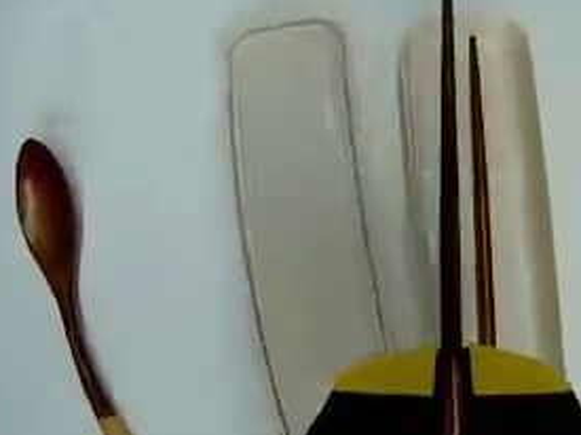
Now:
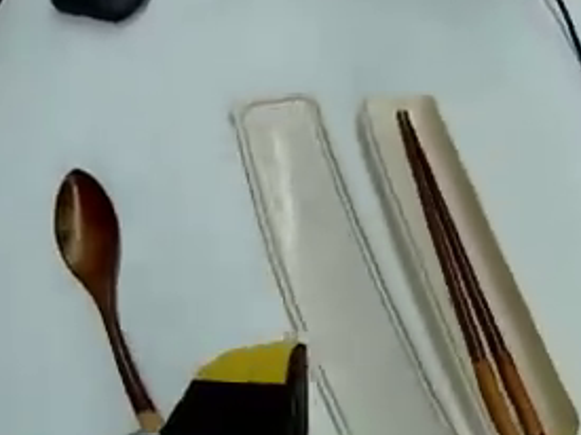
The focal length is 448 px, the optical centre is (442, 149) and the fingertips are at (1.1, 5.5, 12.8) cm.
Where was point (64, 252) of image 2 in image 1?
[24, 229]
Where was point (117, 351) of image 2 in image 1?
[77, 347]
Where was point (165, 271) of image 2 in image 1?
[126, 255]
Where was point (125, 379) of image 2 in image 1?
[86, 375]
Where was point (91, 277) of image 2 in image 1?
[49, 264]
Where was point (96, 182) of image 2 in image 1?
[50, 153]
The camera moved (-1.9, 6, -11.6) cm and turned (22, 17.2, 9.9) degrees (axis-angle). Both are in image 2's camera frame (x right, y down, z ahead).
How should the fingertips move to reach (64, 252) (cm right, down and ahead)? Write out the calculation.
Match in image 1: (24, 229)
Lens distortion: too large to triangulate
Estimated depth ≈ 16.3 cm
Right of the camera ≈ -19.3 cm
Down from the camera ≈ 5.3 cm
From the fingertips = (right, down, depth) - fingertips = (-19.3, 5.3, 16.3) - (1.1, 5.5, 12.8) = (-20.4, -0.2, 3.5) cm
If I closed now, would that point be between the fingertips? no
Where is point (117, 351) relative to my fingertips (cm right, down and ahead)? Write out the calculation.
Match in image 1: (77, 347)
Lens distortion: too large to triangulate
Estimated depth ≈ 15.6 cm
Right of the camera ≈ -15.6 cm
Down from the camera ≈ 9.7 cm
From the fingertips = (right, down, depth) - fingertips = (-15.6, 9.7, 15.6) - (1.1, 5.5, 12.8) = (-16.7, 4.2, 2.8) cm
If I closed now, would that point be between the fingertips? no
